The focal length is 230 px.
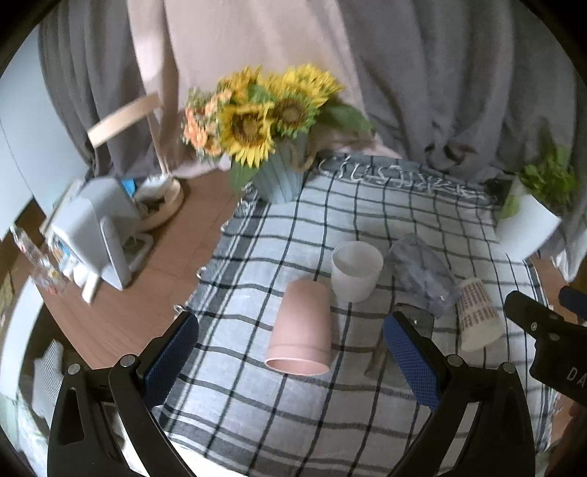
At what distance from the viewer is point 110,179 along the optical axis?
299mm

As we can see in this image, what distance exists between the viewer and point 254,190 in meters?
0.507

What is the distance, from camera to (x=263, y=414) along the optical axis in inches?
8.75

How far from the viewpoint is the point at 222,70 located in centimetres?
34.5

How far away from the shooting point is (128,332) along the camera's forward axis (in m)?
0.305

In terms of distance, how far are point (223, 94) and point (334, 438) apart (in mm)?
479

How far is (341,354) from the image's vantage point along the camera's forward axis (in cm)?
26.5

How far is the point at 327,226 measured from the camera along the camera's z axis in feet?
1.347

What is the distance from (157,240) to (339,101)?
487 mm

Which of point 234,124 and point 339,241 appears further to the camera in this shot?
point 339,241

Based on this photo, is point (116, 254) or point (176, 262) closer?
point (116, 254)

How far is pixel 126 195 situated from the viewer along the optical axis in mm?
325

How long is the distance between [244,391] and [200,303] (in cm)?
15.4

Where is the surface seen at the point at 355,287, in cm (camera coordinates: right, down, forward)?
(8.1, 4.8, 27.5)

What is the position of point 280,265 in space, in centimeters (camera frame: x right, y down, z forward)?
(-1.8, 2.6, 36.4)

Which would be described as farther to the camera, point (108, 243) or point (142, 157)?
point (142, 157)

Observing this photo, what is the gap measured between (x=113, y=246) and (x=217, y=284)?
0.685ft

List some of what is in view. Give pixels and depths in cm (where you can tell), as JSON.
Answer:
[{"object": "sunflower vase", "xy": [279, 175], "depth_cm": 40.2}, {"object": "white cup", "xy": [356, 270], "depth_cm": 27.4}, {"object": "patterned paper cup", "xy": [477, 319], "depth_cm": 20.8}, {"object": "checked cloth", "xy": [330, 410], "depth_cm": 21.9}, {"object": "pink cup", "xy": [301, 331], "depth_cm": 22.6}, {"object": "clear plastic cup", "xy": [422, 278]}]
